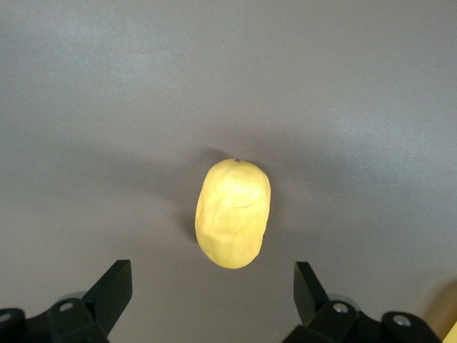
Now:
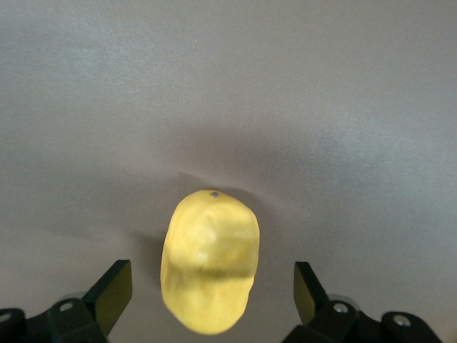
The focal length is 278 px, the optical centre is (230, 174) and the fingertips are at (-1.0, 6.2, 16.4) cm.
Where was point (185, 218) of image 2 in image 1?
[215, 176]
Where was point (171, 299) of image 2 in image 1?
[203, 238]
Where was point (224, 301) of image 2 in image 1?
[244, 241]
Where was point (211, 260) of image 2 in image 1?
[235, 206]
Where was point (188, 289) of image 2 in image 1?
[216, 229]
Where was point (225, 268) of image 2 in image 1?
[244, 213]
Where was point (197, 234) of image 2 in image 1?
[224, 187]
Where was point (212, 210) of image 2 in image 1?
[235, 170]
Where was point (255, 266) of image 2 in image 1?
[267, 214]
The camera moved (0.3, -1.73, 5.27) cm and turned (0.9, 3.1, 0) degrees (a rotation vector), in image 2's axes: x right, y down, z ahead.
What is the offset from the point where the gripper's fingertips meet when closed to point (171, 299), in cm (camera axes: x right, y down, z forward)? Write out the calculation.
In image 1: (203, 238)
Lens distortion: small
Without the rotation = (203, 238) rotated by (-0.9, -3.1, 0) degrees = (188, 243)
Disparity in y = 243 - 299 = -56 px
Pixels from centre = 243 - 174 = 69 px
Depth = (focal length * move down - pixels from centre * move ahead) / disparity = (278 * (-1.73) - 69 * 5.27) / (-56) = (-480.94 - 363.63) / (-56) = -844.57 / (-56) = 15.1 cm
Right of the camera = (x - centre x) * depth / focal length = (171 - 230) * 15.1 / 278 = -3.2 cm
Down from the camera = (y - centre y) * depth / focal length = (299 - 174) * 15.1 / 278 = 6.8 cm
From the fingertips = (right, down, depth) - fingertips = (-3.2, 6.8, 15.1) - (-1.0, 6.2, 16.4) = (-2.2, 0.6, -1.3) cm
If I closed now, would that point be between the fingertips? maybe
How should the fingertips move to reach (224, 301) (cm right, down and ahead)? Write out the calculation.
In image 1: (244, 241)
Lens distortion: small
Without the rotation = (244, 241) rotated by (-0.9, -3.1, 0) degrees = (229, 246)
Disparity in y = 246 - 301 = -55 px
Pixels from centre = 246 - 174 = 72 px
Depth = (focal length * move down - pixels from centre * move ahead) / disparity = (278 * (-1.73) - 72 * 5.27) / (-55) = (-480.94 - 379.44) / (-55) = -860.38 / (-55) = 15.6 cm
Right of the camera = (x - centre x) * depth / focal length = (224 - 230) * 15.6 / 278 = -0.3 cm
Down from the camera = (y - centre y) * depth / focal length = (301 - 174) * 15.6 / 278 = 7.1 cm
From the fingertips = (right, down, depth) - fingertips = (-0.3, 7.1, 15.6) - (-1.0, 6.2, 16.4) = (0.7, 0.9, -0.8) cm
If I closed now, would that point be between the fingertips? yes
